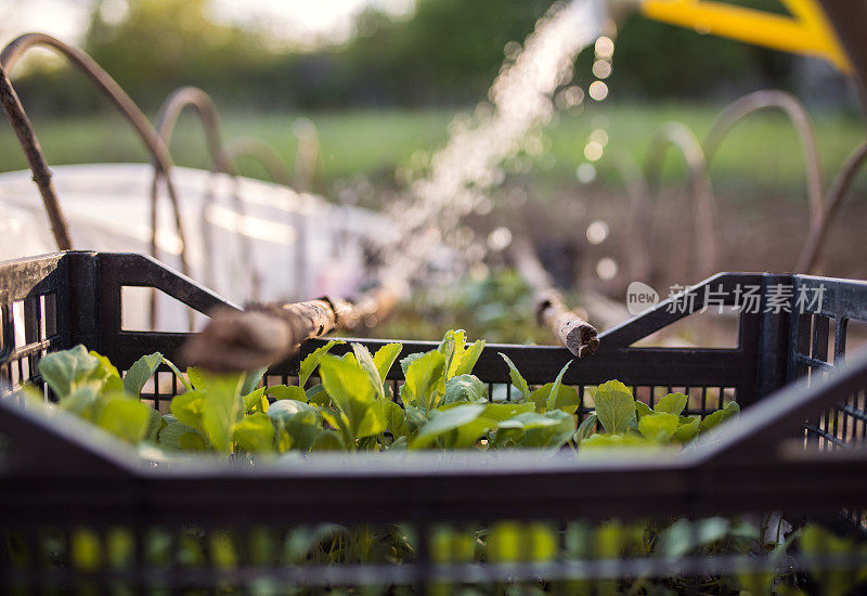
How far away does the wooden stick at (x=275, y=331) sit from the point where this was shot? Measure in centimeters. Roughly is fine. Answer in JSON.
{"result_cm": 63}
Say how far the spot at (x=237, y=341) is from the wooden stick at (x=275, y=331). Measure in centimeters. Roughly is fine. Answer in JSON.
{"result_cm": 4}
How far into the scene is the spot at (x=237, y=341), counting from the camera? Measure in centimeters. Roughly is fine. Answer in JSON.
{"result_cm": 60}
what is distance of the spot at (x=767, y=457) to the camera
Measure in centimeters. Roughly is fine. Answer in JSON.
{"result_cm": 58}
